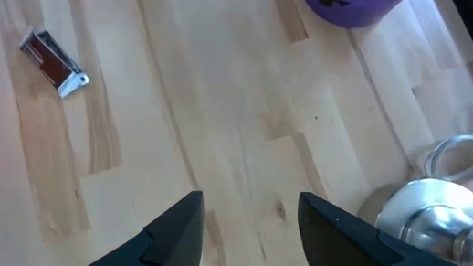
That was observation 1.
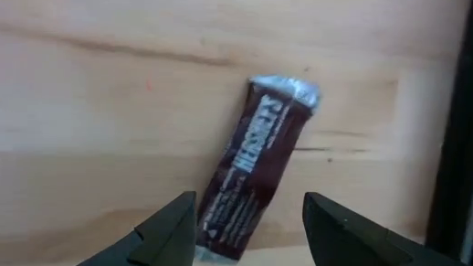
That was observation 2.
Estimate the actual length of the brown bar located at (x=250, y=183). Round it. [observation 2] 9 centimeters, roughly.
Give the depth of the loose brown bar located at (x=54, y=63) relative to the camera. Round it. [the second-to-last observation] 28 centimeters, roughly.
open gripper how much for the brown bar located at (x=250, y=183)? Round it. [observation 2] Roughly 3 centimeters.
